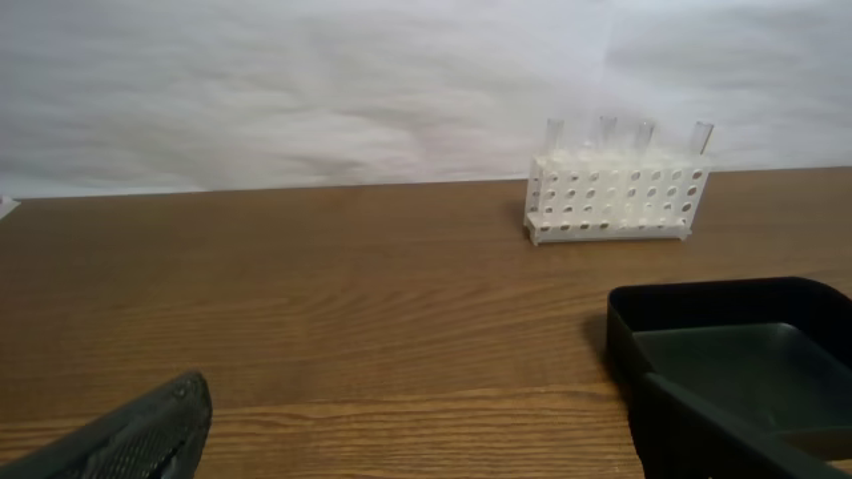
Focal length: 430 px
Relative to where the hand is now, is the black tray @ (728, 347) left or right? Right, as far as I can tell.
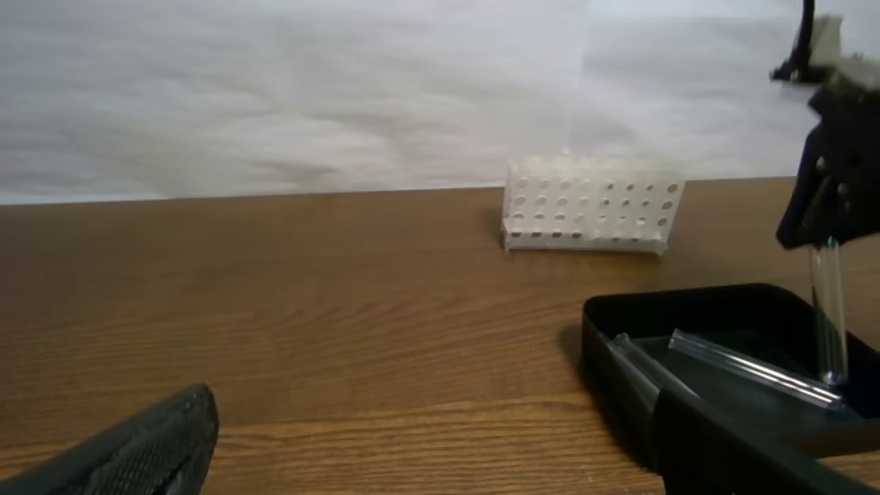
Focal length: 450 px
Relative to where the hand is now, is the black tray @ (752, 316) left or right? Right, as far as I can tell.
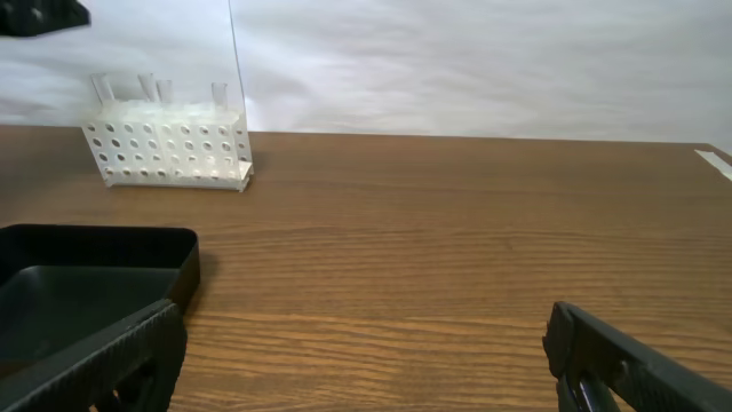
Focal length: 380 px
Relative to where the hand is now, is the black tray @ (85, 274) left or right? Left, as far as I can tell.
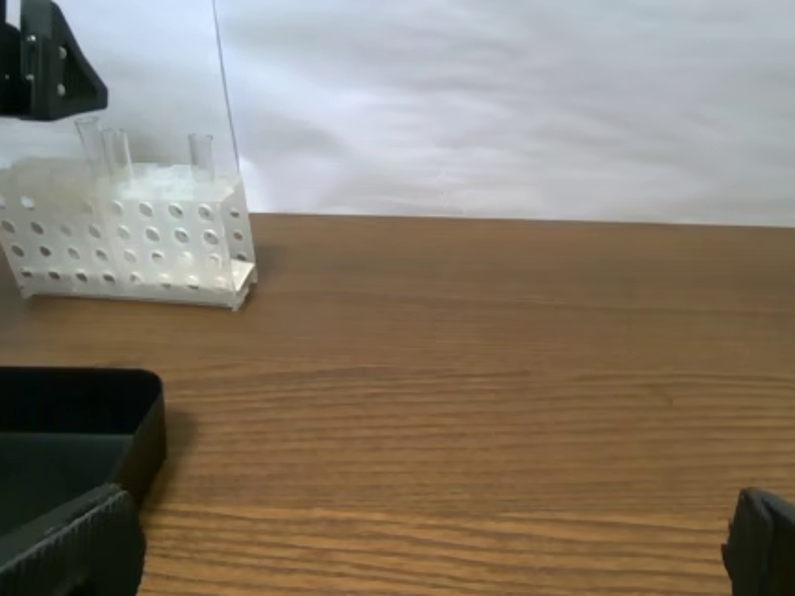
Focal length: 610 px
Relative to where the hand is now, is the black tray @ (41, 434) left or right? Left, as far as I can tell.
